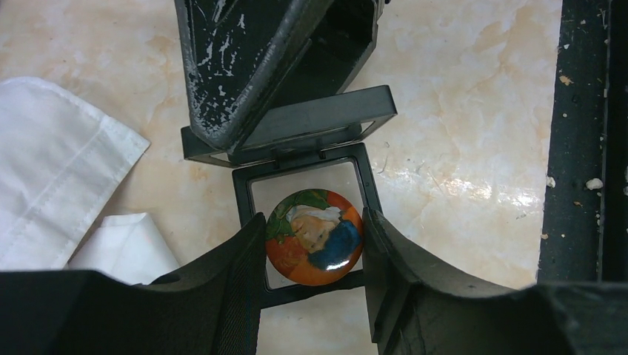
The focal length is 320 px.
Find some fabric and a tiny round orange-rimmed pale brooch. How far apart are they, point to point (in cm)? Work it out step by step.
Fabric: pixel (70, 151), depth ≈ 18.5 cm
Tiny round orange-rimmed pale brooch: pixel (315, 237), depth ≈ 13.3 cm
Difference across the image ≈ 14.9 cm
Depth difference = 18.5 − 13.3 = 5.2 cm
Distance = √(difference across the image² + depth difference²) = √(14.9² + 5.2²) = 15.8 cm
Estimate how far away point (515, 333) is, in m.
0.041
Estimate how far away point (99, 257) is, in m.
0.184
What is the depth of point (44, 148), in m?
0.177
